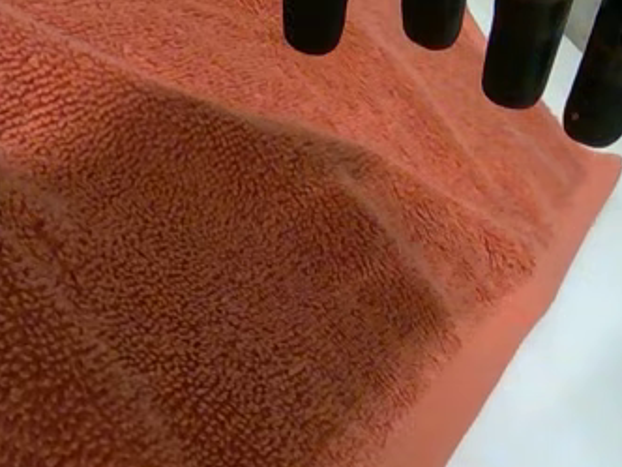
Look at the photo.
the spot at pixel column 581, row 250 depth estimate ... 32.6 cm.
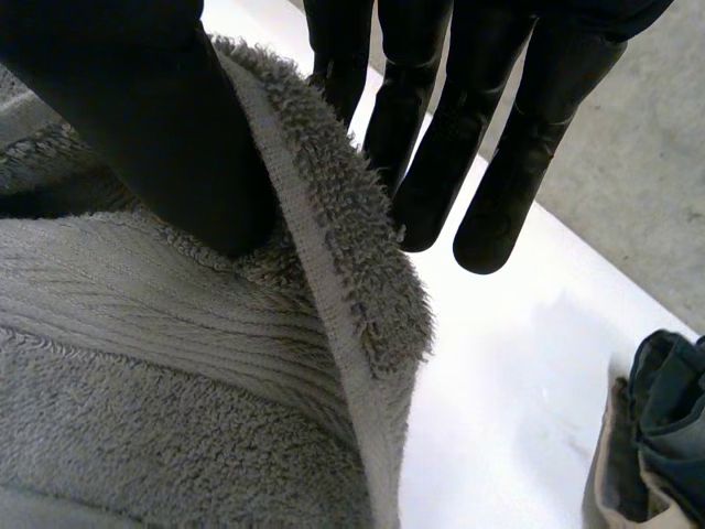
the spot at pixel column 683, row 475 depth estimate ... 21.2 cm.
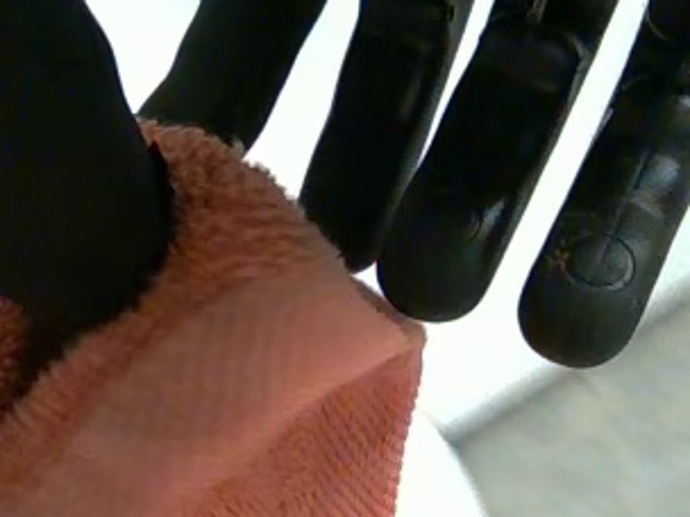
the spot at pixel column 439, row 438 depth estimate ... 82.5 cm.
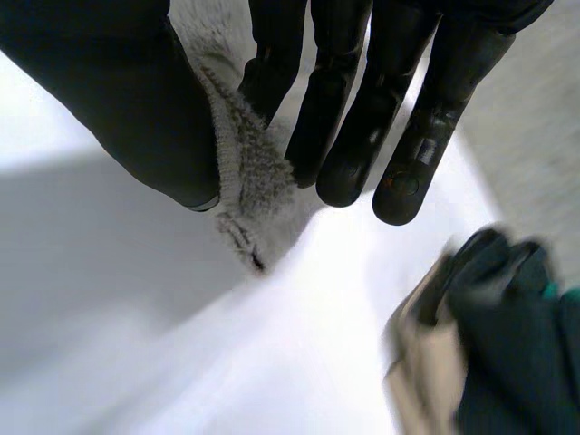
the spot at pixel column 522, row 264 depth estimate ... 30.3 cm.
